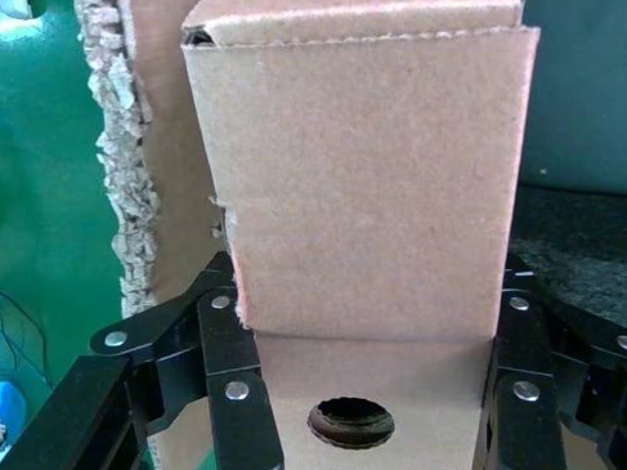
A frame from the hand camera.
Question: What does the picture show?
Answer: A close-up of a brown cardboard box held between the black jaws of a robotic gripper.

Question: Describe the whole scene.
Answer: A plain brown cardboard box fills the middle of the view, with a dark round hole in its lower part and black gripper jaws with silver pins on both sides. To the left is more cardboard with a ragged edge, next to a green surface with a bit of blue and some thin wires. The right side shows a dark teal surface above a dark speckled area.

Question: I'm wondering how far the spot at pixel (115,375) is from the point at (362,179). (in mm)
Answer: About 59 mm.

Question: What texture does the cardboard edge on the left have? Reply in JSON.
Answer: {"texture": "rough, torn and ragged"}

